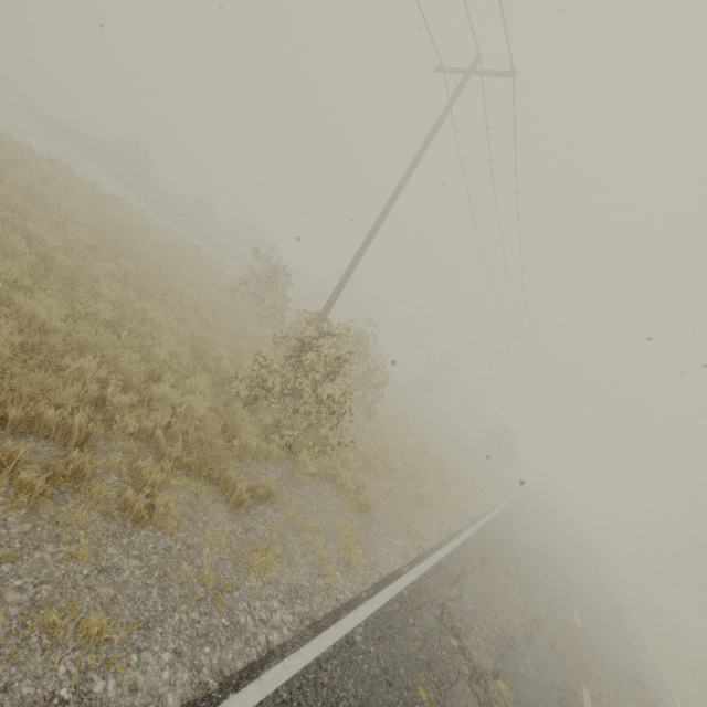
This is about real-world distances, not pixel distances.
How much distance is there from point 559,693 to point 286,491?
6.47 metres

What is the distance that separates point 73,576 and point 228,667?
1713mm

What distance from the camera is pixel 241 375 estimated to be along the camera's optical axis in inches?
303

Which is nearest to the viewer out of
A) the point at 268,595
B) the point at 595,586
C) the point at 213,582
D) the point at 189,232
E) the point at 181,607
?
the point at 181,607

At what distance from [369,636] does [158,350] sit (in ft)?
20.1

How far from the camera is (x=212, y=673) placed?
3340 millimetres

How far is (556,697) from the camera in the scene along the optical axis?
6.53 meters

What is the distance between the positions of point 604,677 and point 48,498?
41.0 feet

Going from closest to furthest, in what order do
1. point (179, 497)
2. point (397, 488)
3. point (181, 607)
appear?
1. point (181, 607)
2. point (179, 497)
3. point (397, 488)

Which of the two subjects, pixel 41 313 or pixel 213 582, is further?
pixel 41 313

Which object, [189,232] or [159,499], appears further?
[189,232]

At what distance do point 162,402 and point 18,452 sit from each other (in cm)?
271

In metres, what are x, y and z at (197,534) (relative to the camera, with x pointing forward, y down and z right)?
(4.55, 2.33, -2.01)

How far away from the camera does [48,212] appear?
31.2ft

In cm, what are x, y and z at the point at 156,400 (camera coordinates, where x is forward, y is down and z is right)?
(626, 83, -349)

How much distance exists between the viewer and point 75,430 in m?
4.30

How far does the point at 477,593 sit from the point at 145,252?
571 inches

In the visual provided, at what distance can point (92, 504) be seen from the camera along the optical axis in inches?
155

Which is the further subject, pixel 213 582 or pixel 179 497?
pixel 179 497

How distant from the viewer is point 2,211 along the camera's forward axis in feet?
24.5

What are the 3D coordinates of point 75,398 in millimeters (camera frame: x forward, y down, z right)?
(4691, 594, -3687)

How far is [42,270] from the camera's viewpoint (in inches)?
276
